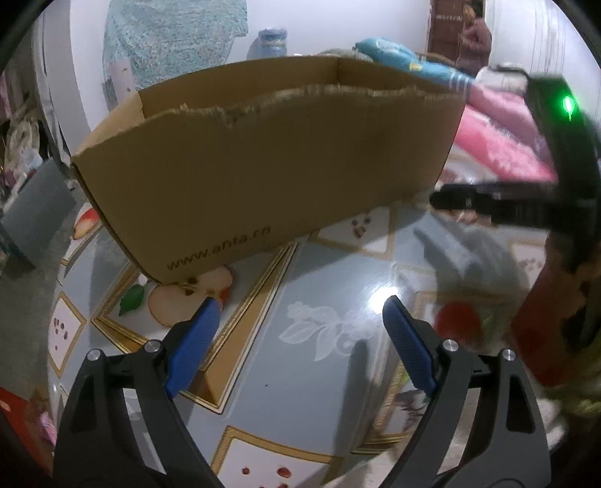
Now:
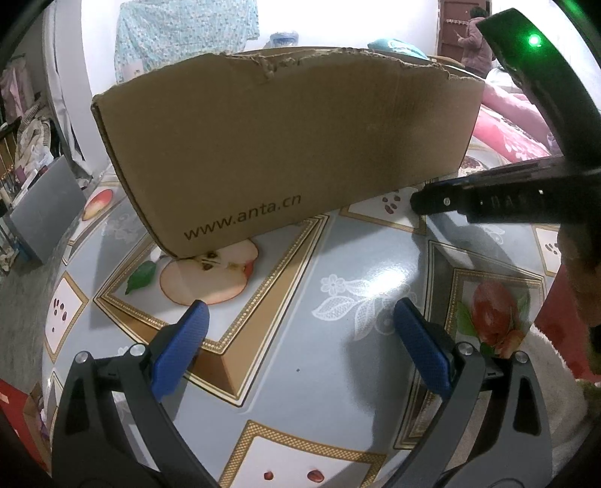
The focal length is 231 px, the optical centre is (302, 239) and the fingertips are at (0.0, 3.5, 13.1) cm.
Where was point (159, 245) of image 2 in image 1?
[145, 274]
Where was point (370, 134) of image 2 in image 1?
[339, 163]
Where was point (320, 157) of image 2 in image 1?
[287, 191]
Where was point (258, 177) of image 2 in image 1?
[228, 215]
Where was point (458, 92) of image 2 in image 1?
[435, 113]
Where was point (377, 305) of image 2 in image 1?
[337, 330]
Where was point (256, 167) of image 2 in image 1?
[226, 207]
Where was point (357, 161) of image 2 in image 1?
[325, 190]
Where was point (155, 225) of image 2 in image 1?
[139, 258]
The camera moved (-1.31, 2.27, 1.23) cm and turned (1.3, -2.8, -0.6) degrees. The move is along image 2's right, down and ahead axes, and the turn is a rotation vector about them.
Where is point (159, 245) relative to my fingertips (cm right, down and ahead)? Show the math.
Same point in image 1: (145, 274)
Lens distortion: too large to triangulate
Estimated depth ~ 12.3 cm
Right of the camera ~ -8.8 cm
Down from the camera ~ 0.4 cm
Offset = (right, down, depth) - fingertips = (-8.8, 0.4, 12.3) - (0.0, 3.5, 13.1) = (-8.8, -3.1, -0.8) cm
Is that point where the fingertips would close? no
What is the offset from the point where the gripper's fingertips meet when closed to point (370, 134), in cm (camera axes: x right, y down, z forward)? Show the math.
Same point in image 1: (339, 163)
Lens distortion: too large to triangulate
Estimated depth ~ 13.1 cm
Right of the camera ~ 4.3 cm
Down from the camera ~ -6.7 cm
Offset = (right, down, depth) - fingertips = (4.3, -6.7, 13.1) - (0.0, 3.5, 13.1) = (4.3, -10.2, 0.0) cm
Is that point where the fingertips would close? no
